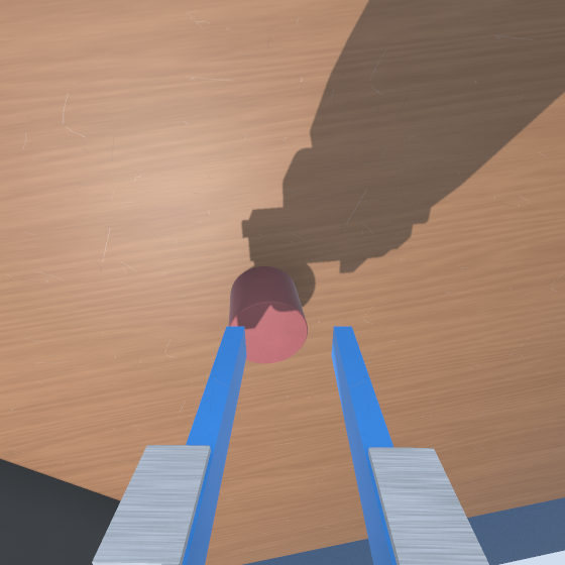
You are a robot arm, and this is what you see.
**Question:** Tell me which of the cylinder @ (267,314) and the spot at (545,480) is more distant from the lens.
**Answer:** spot at (545,480)

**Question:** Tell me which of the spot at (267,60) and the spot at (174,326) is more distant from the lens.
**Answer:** spot at (174,326)

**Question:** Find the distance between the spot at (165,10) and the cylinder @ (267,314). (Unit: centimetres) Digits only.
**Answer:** 15.6

